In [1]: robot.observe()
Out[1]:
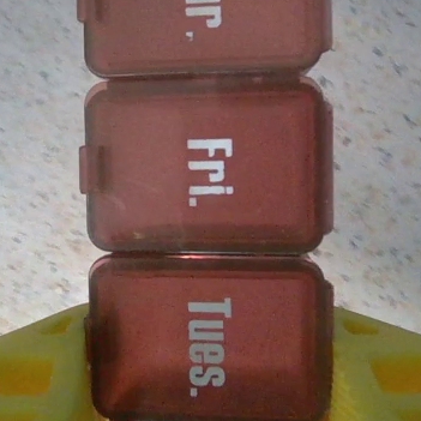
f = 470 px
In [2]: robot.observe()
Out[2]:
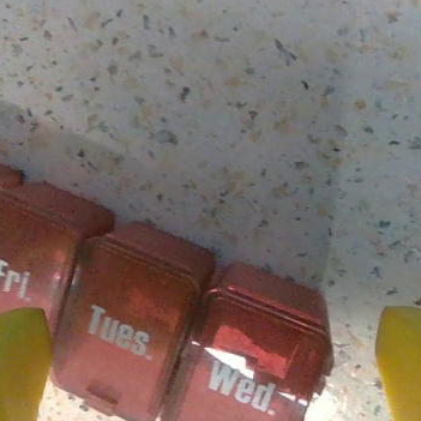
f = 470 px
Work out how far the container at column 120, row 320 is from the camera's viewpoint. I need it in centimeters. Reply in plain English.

The container at column 120, row 320 lies at roughly 10.1 centimetres from the camera.

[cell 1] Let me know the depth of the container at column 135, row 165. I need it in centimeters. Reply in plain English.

Measured from the camera, the container at column 135, row 165 is 7.5 centimetres away.

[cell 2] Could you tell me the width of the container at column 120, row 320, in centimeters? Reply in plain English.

The span of the container at column 120, row 320 from edge to edge is 2.7 centimetres.

